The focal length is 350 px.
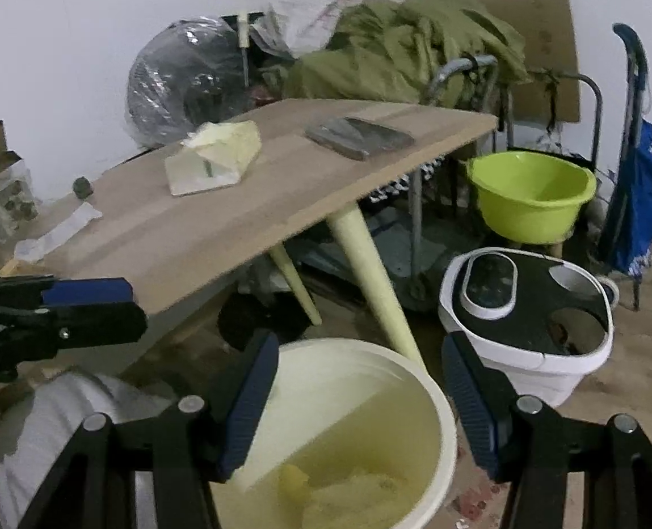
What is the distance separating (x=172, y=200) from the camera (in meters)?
0.38

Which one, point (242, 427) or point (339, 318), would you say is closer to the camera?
point (242, 427)

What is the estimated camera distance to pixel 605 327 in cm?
55.4

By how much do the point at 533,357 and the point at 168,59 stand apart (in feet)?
3.71

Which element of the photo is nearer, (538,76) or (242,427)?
(242,427)

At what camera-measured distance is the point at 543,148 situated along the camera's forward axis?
3.461ft

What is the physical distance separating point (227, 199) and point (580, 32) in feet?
5.87

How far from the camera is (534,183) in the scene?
1.00 meters

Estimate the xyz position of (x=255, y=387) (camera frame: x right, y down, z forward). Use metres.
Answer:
(-0.022, 0.037, 0.098)

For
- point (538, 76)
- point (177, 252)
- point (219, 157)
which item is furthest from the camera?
point (538, 76)

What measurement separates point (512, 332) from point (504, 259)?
8.38 inches

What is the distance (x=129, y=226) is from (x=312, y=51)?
74.0cm

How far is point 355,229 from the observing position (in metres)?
0.45

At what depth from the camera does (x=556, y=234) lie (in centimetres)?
82.6

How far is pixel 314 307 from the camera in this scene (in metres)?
1.16

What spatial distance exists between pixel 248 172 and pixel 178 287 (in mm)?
197

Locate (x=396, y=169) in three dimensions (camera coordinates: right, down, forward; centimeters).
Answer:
(7.0, -9.6, 33.7)

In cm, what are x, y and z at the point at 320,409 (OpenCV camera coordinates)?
(-0.9, 17.5, 39.4)

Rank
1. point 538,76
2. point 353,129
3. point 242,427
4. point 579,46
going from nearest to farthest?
1. point 242,427
2. point 353,129
3. point 538,76
4. point 579,46

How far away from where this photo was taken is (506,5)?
118.5 centimetres

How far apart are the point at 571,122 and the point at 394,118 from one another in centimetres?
145.4

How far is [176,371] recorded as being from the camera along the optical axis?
3.633 ft
